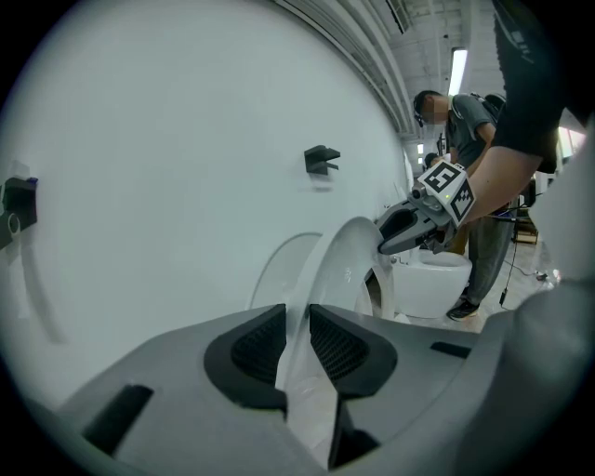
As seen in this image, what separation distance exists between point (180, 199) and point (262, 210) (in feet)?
0.810

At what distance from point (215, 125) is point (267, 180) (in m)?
0.244

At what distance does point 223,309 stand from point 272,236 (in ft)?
0.956

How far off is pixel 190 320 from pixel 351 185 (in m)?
1.044

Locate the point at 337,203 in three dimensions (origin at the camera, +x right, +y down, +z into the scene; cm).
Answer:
(21.6, -18.9, 75.1)

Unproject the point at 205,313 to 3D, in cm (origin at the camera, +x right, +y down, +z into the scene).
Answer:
(-27.5, 22.9, 34.4)

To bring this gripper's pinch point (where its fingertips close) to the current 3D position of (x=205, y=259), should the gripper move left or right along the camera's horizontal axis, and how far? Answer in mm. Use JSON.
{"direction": "left", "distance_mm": 265}

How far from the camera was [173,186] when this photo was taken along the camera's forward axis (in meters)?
0.274

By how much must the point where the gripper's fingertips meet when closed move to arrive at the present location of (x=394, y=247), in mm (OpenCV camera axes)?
(151, -36, 95)

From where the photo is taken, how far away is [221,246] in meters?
0.378

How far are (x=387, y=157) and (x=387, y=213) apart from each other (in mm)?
1930

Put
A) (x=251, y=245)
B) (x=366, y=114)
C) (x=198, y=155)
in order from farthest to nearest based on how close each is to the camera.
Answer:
(x=366, y=114)
(x=251, y=245)
(x=198, y=155)

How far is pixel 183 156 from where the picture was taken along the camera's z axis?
0.279 metres

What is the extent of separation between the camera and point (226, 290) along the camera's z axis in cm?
38.8

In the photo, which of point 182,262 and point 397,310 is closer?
point 182,262

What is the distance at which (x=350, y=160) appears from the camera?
84.4 centimetres

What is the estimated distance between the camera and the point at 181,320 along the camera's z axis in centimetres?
29.7

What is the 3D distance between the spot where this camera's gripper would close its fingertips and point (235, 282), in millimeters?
373

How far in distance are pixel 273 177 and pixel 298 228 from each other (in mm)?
222

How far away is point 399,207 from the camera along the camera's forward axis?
0.239m

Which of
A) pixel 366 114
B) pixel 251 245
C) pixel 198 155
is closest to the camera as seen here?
pixel 198 155

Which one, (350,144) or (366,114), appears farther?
(366,114)

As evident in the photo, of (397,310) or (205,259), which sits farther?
(397,310)

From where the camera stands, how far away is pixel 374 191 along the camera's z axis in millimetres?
1156

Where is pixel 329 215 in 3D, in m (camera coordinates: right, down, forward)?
(0.162, -0.113, 0.708)

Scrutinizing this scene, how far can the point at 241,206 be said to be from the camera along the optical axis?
0.409 m

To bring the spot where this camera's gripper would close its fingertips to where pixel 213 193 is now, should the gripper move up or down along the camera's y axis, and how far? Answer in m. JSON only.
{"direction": "up", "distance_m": 0.175}
